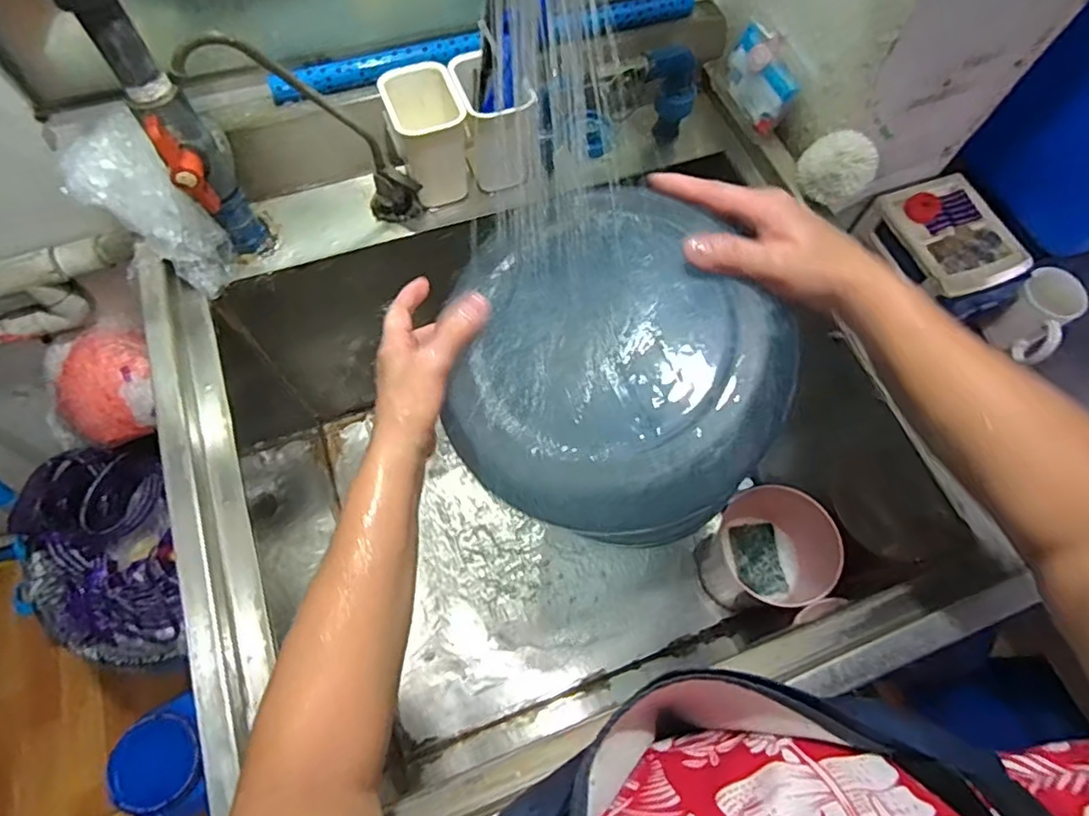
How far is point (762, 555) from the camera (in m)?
0.80
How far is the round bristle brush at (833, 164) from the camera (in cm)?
61.8
